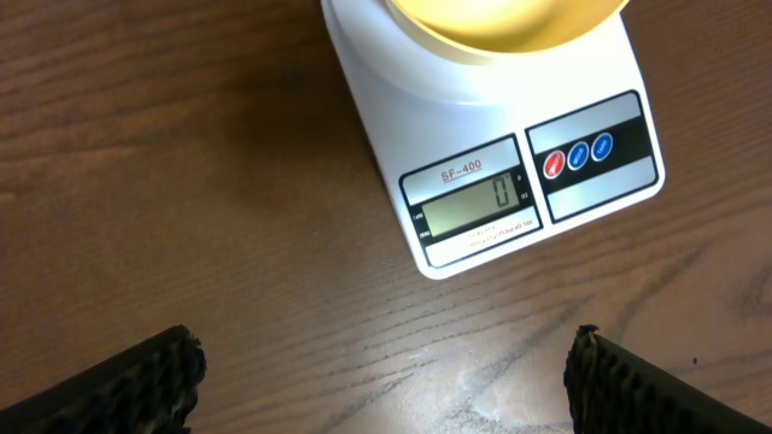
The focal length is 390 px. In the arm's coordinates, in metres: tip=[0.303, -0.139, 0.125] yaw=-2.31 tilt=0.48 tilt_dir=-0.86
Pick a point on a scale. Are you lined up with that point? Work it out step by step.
Scale: pixel (530, 181)
Where the gripper would land: (372, 279)
Error right in the image ≈ 0.085 m
Error up in the image ≈ 0.056 m
Image right, in the arm's axes = (cos(yaw), sin(yaw)) = (cos(-2.31), sin(-2.31)) = (-0.674, -0.739)
Image up, in the arm's axes = (-sin(yaw), cos(yaw)) = (0.739, -0.674)
Move = error right × image right + error up × image up = 0.085 × (-0.674, -0.739) + 0.056 × (0.739, -0.674) = (-0.016, -0.101) m
Goal = tip + move = (0.303, -0.139) + (-0.016, -0.101) = (0.287, -0.240) m
Length of the move = √((-0.016)² + (-0.101)²) = 0.102 m
Lined up (within 0.02 m)? 0.102 ≥ 0.02, so no
